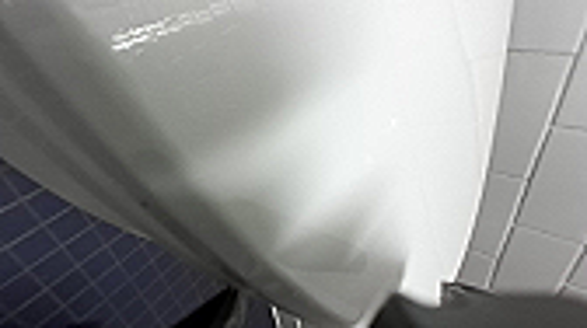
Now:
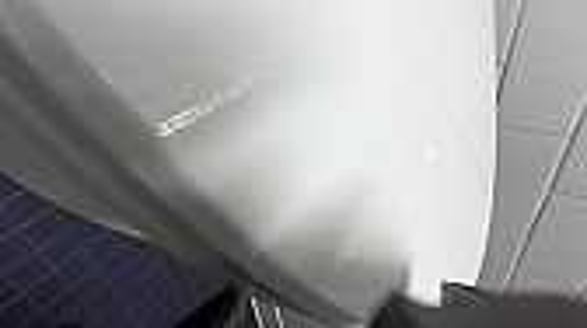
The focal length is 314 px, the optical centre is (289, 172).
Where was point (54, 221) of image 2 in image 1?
[76, 218]
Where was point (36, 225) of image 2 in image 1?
[59, 221]
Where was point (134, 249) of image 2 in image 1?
[156, 245]
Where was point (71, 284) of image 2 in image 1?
[94, 280]
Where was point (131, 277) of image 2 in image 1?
[152, 274]
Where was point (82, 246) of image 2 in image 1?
[104, 242]
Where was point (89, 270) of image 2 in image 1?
[111, 267]
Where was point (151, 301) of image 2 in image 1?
[172, 298]
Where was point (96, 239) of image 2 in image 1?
[118, 235]
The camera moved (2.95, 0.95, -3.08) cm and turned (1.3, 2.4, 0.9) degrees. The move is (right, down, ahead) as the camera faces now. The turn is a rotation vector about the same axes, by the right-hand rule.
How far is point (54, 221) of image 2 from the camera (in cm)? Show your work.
In image 1: (76, 218)
Lens distortion: small
Corrected for the turn = (76, 218) rotated by (-1.3, -2.4, -0.9) degrees = (56, 230)
Disparity in y = 230 - 221 = 9 px, too small to triangulate
Estimated depth ≈ 56.6 cm
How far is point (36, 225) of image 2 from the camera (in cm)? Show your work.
In image 1: (59, 221)
Lens distortion: small
Corrected for the turn = (59, 221) rotated by (-1.3, -2.4, -0.9) degrees = (38, 234)
Disparity in y = 234 - 225 = 9 px, too small to triangulate
Estimated depth ≈ 54.5 cm
